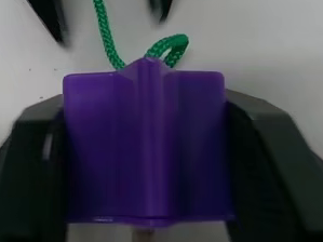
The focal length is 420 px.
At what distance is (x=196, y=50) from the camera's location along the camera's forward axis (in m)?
0.105

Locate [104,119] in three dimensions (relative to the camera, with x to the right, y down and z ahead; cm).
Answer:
(-1.1, 0.0, 8.0)

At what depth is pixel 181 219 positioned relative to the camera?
0.079 m

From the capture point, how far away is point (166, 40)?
0.340 ft

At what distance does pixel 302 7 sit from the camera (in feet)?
0.357

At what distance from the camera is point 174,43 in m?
0.104

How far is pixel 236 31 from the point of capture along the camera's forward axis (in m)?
0.106

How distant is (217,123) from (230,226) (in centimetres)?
1.9

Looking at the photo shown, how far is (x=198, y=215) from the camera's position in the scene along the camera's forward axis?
0.080 meters

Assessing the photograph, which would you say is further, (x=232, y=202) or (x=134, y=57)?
(x=134, y=57)

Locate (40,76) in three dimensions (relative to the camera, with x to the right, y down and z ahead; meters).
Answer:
(-0.030, -0.011, 0.100)

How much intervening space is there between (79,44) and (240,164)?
0.161 ft

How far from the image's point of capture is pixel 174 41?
0.104 meters

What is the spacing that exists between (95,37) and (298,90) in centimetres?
5.1

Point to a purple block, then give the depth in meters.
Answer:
(147, 143), 0.075 meters

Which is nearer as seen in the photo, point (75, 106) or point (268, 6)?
point (75, 106)
